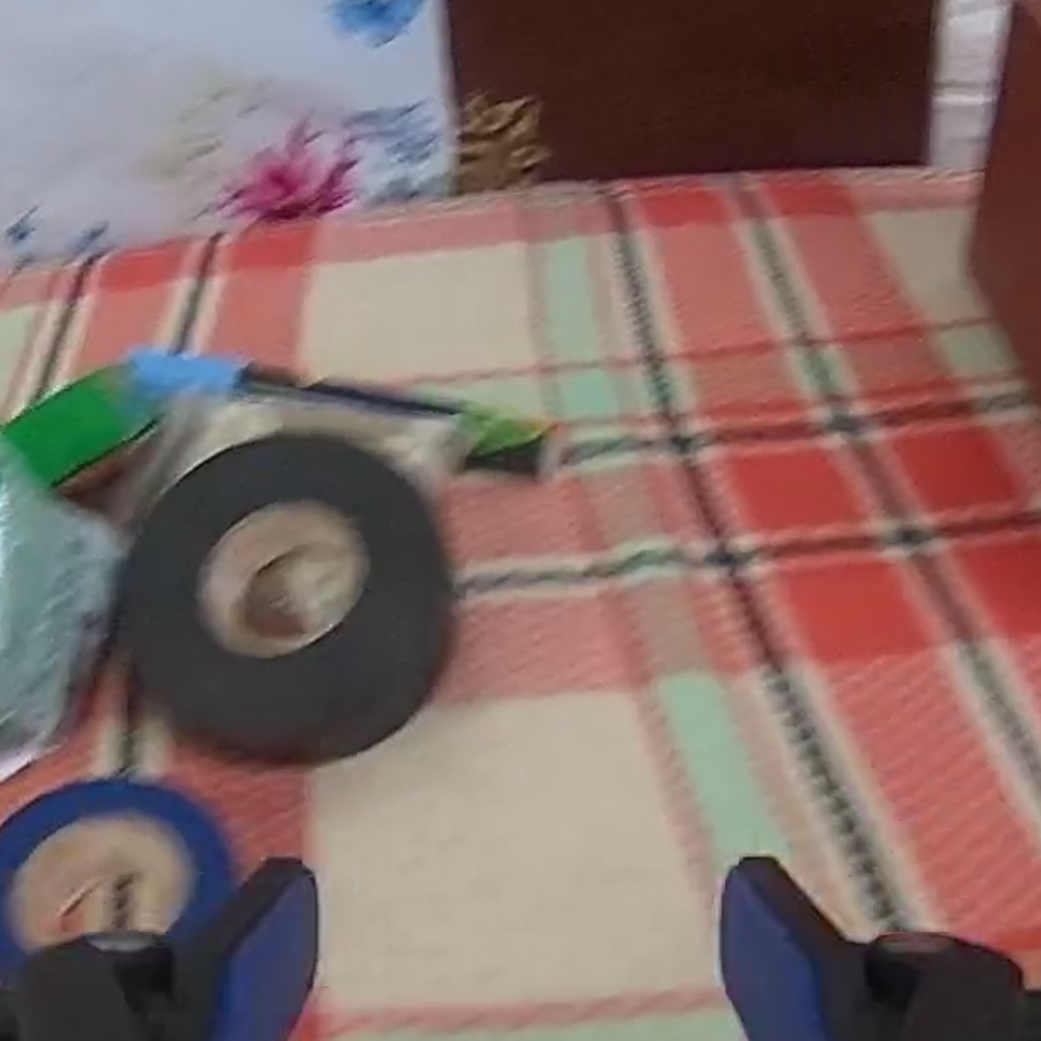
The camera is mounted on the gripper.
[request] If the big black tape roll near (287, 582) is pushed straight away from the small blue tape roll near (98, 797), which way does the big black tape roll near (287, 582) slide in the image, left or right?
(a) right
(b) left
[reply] a
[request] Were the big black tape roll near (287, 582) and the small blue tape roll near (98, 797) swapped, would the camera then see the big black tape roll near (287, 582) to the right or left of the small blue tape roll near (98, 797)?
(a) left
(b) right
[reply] a
